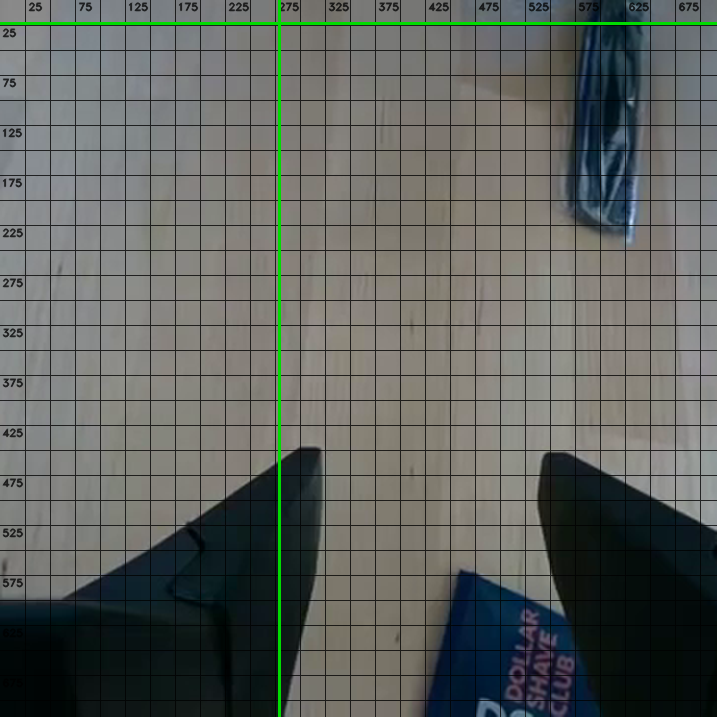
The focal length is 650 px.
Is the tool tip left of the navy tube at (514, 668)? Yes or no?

Yes.

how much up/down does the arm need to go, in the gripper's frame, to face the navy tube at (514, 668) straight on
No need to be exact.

82 mm down.

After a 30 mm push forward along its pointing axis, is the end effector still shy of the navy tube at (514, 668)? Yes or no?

Yes.

